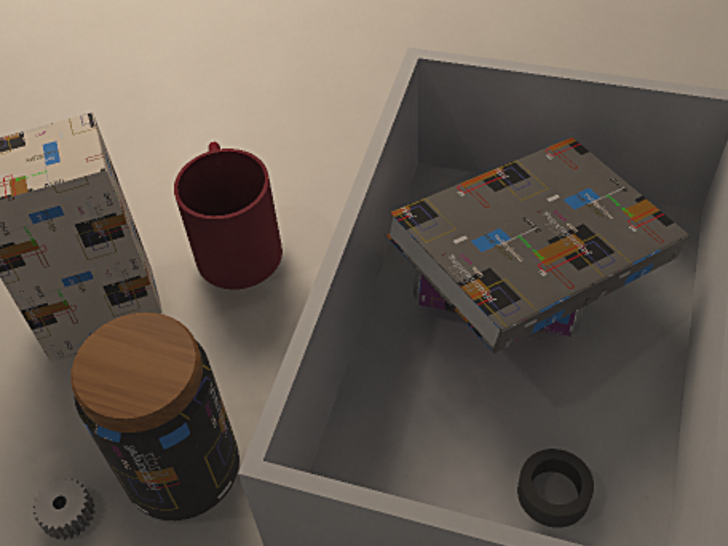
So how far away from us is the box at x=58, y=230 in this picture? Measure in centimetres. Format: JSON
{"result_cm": 60.6}

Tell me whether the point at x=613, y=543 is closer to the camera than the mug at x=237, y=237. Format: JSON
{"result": true}

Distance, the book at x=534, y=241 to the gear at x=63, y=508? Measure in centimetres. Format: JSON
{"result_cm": 36.8}

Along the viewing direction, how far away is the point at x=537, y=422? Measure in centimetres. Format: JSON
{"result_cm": 65.4}

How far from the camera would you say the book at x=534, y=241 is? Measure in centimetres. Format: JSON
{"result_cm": 62.9}

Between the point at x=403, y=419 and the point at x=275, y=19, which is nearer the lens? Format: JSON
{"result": "point at x=403, y=419"}

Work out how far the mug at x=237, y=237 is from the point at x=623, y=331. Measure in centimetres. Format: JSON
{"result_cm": 29.9}

